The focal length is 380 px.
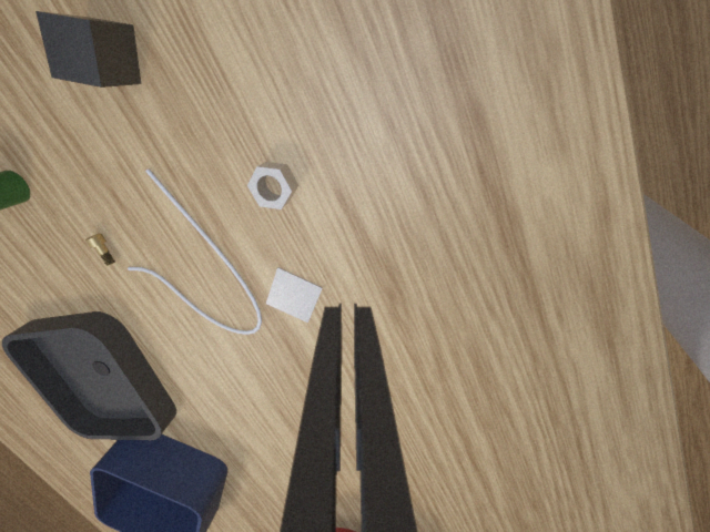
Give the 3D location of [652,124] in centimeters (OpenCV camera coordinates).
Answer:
(71.0, -33.7, 89.9)

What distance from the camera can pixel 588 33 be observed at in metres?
0.22

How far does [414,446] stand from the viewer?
426mm

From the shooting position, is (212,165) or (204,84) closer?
(204,84)

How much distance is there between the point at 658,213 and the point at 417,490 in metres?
0.47

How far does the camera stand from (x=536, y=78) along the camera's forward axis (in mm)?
237

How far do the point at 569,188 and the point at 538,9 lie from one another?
11.4 cm

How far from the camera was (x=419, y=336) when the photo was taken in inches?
13.86

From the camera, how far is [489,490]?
0.43m

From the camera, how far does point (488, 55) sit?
0.24 metres

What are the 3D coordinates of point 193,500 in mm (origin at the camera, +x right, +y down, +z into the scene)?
(-204, 297, 477)

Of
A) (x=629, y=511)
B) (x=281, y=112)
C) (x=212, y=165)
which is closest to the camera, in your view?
(x=281, y=112)

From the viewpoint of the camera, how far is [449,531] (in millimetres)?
489

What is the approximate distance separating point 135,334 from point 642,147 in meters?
1.14

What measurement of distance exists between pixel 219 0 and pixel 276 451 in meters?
0.48

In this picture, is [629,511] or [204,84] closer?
[204,84]

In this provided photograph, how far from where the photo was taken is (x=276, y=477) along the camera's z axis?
20.40 inches
